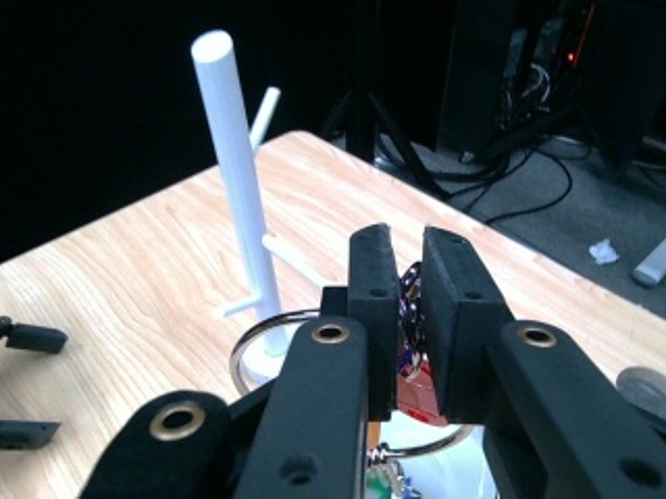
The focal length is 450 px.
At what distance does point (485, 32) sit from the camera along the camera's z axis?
1.319m

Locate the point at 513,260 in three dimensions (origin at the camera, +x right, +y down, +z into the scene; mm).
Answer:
(187, 12, 457)

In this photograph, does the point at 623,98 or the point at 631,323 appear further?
the point at 623,98

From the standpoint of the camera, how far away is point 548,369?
62 millimetres

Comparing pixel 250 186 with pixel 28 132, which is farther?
pixel 28 132

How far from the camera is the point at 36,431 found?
33.5cm

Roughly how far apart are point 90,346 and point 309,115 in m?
1.154

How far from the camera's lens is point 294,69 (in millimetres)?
1300

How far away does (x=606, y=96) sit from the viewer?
1540 mm

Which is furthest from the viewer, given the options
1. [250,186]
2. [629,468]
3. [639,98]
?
[639,98]

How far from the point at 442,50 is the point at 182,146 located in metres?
0.872

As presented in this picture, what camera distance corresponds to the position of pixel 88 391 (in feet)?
1.259

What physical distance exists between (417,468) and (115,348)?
0.279 m

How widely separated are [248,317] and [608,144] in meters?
1.576

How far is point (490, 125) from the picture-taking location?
152.8 cm

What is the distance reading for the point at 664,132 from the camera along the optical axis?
1735 millimetres

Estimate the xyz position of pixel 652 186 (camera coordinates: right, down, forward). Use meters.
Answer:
(1.183, -0.235, 1.579)
